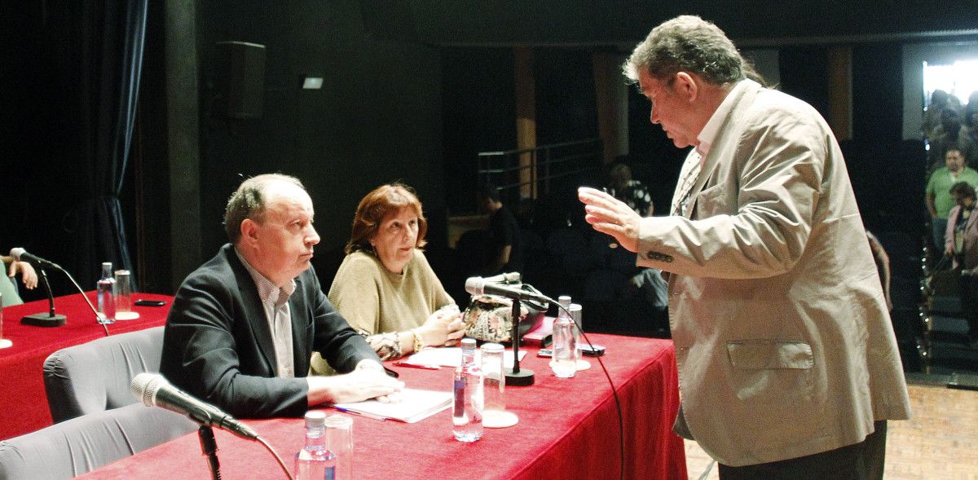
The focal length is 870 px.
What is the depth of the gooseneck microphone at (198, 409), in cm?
124.1
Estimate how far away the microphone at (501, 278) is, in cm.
274.8
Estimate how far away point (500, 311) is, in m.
2.877
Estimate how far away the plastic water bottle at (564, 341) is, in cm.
254.1
